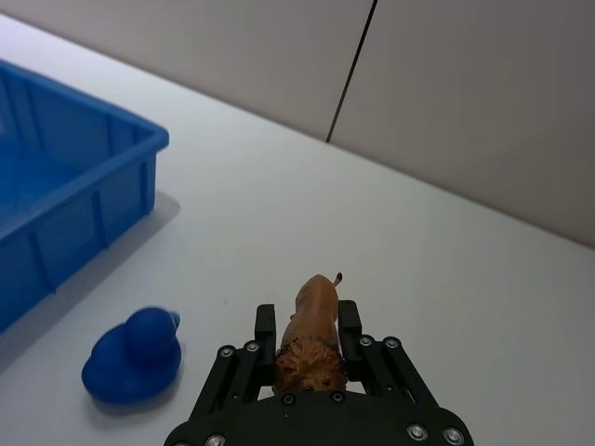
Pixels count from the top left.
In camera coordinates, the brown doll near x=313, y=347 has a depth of 0.148 meters.
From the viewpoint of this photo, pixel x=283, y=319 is 0.265 meters away.
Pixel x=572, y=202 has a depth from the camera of 0.430 meters.
